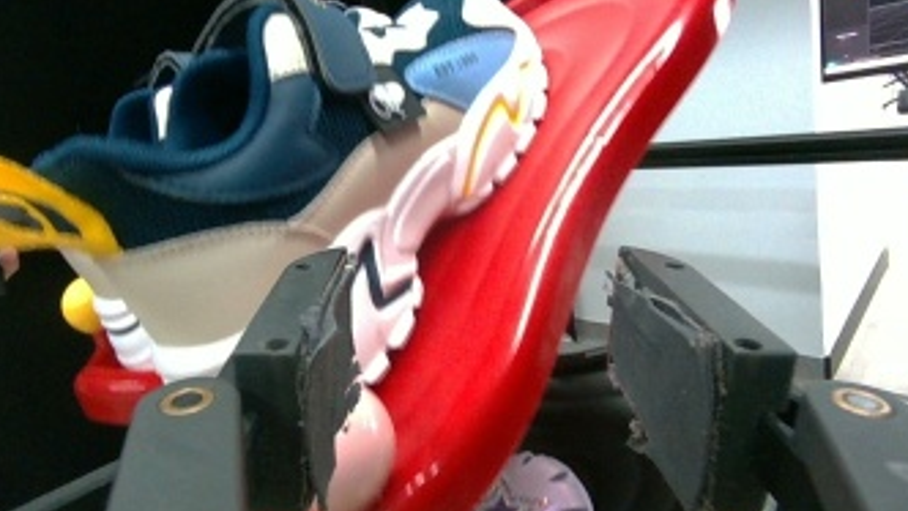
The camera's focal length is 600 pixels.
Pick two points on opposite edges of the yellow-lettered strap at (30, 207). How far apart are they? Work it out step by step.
Real size: about 2.1 cm
Edges: (28, 249), (32, 170)
Size in pixels = sqrt((32 - 28)^2 + (249 - 170)^2) = 79 px
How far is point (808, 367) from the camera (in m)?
1.593
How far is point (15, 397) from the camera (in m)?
1.065
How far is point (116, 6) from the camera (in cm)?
114.8
